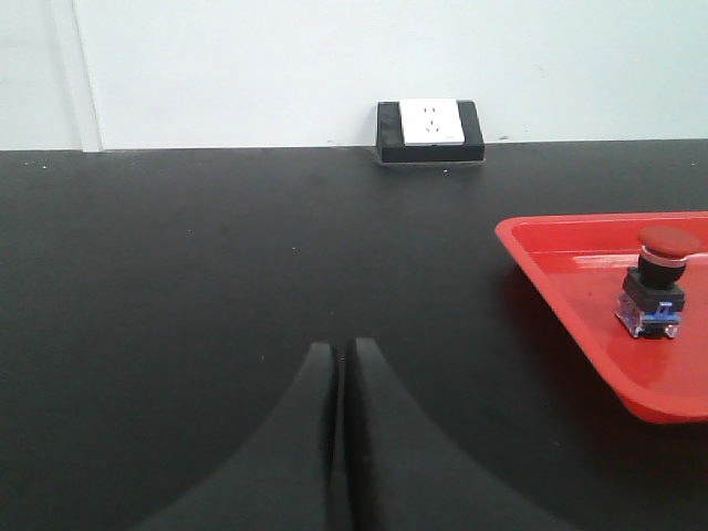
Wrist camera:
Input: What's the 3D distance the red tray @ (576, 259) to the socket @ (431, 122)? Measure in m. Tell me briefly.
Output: The direct distance between the red tray @ (576, 259) and the socket @ (431, 122) works out to 0.350 metres.
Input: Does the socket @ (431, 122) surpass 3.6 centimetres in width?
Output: Yes
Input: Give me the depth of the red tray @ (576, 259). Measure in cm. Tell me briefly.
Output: Seen from the camera, the red tray @ (576, 259) lies at a depth of 51.0 centimetres.
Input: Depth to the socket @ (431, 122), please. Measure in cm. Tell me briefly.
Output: The socket @ (431, 122) appears at a camera distance of 79.1 centimetres.
